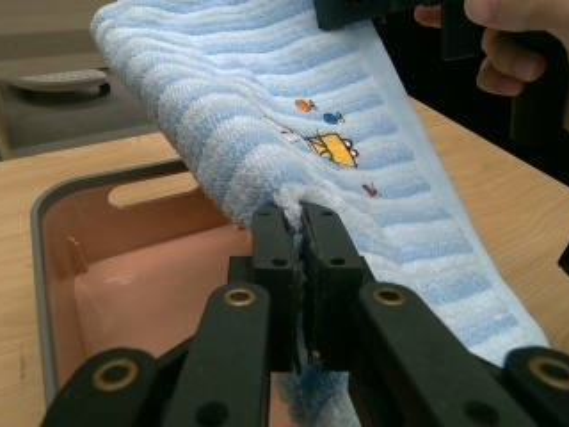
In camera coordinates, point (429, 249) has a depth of 7 inches.
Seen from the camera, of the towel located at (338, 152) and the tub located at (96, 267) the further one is the tub.
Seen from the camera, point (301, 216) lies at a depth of 5 inches.
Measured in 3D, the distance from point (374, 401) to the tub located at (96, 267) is 13 inches.
